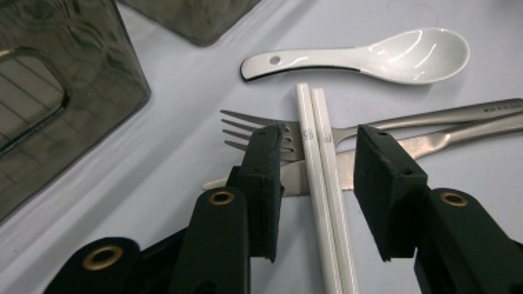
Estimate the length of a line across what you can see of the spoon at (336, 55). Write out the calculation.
Real size ≈ 12.6 cm
Endpoints: (254, 55), (468, 55)
Size in pixels = 468 - 254 = 214 px
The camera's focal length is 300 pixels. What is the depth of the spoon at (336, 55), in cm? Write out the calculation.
Distance from the camera = focal length · real size / size in pixels = 300 · 12.6 / 214 = 17.7 cm
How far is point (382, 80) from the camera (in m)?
0.189
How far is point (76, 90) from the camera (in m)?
0.120
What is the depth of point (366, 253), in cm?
13.7
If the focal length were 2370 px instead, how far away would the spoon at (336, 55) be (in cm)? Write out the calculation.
Distance from the camera = focal length · real size / size in pixels = 2370 · 12.6 / 214 = 139.5 cm
